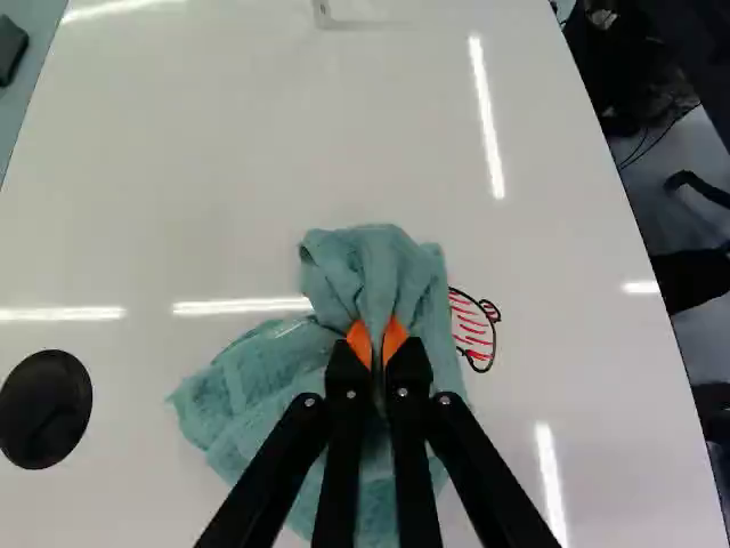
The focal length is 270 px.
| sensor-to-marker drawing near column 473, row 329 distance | 8.3 inches |
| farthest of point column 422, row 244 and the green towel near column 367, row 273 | point column 422, row 244 |
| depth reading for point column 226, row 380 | 7.5 inches |
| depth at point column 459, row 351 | 8.2 inches |
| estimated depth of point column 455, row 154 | 9.9 inches |
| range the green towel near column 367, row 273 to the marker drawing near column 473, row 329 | 3.7 inches |
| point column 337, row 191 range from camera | 9.5 inches |
